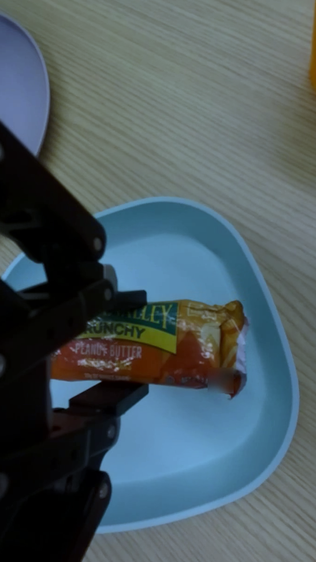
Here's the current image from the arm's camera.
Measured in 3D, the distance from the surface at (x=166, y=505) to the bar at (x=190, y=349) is 11 cm.
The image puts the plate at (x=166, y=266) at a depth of 24 cm.
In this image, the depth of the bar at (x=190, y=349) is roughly 15 cm.
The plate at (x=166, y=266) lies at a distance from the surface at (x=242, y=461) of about 13 cm.
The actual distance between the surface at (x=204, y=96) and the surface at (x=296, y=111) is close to 7 cm.
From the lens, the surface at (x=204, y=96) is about 26 cm away.
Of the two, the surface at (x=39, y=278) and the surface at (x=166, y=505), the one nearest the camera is the surface at (x=166, y=505).
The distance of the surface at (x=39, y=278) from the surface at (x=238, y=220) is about 15 cm.
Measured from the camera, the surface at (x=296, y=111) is 25 cm away.
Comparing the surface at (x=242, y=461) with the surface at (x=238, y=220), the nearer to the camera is the surface at (x=242, y=461).
